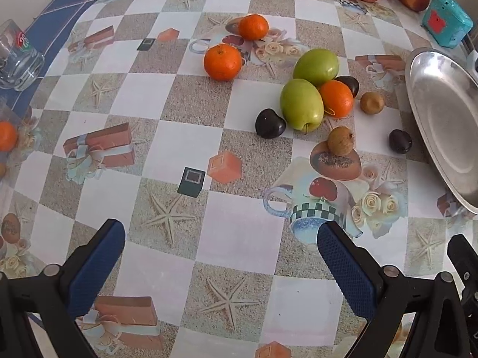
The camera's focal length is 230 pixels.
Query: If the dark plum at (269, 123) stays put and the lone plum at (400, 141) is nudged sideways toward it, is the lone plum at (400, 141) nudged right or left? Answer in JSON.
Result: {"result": "left"}
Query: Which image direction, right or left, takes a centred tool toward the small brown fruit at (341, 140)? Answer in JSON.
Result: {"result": "right"}
